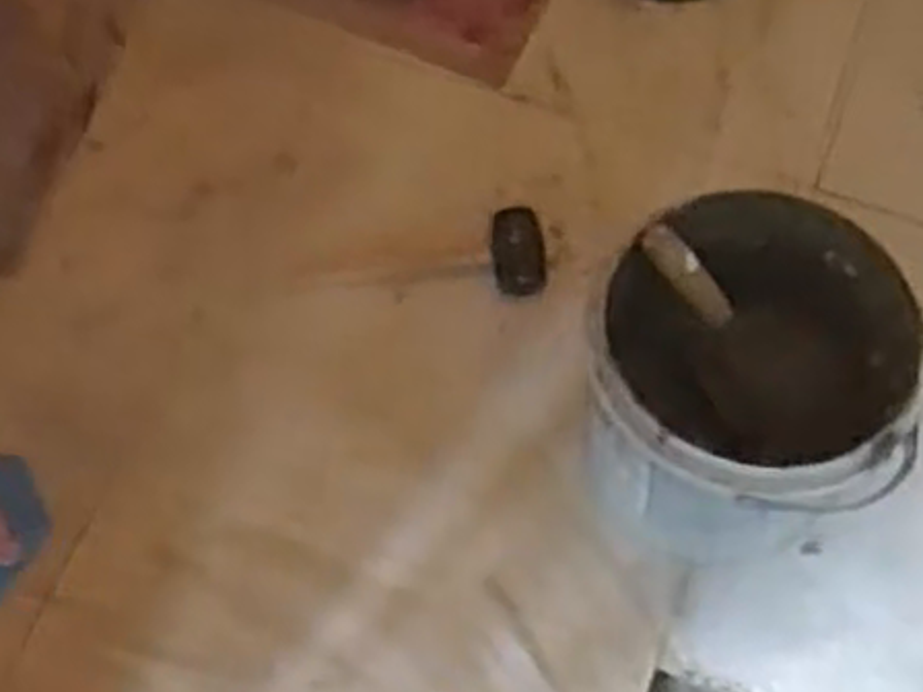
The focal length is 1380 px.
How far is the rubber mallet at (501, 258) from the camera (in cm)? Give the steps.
Endpoints: (305, 281), (549, 279)
True size ~ 27.9 cm
Size in the image = sqrt((549 - 305)**2 + (281 - 279)**2) = 244 px
Distance = focal length * true size / size in the image = 1380 * 27.9 / 244 = 157.8 cm
